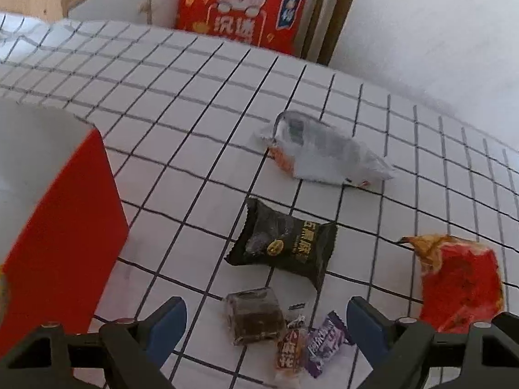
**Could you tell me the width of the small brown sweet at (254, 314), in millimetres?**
approximately 36 mm

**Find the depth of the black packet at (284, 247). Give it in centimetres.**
approximately 23.3 cm

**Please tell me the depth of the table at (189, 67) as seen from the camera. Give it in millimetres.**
approximately 378 mm

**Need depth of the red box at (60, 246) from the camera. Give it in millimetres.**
approximately 155 mm

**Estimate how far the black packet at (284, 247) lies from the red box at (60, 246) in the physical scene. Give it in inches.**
approximately 5.6 in

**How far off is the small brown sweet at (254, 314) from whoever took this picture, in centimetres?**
approximately 21.0 cm

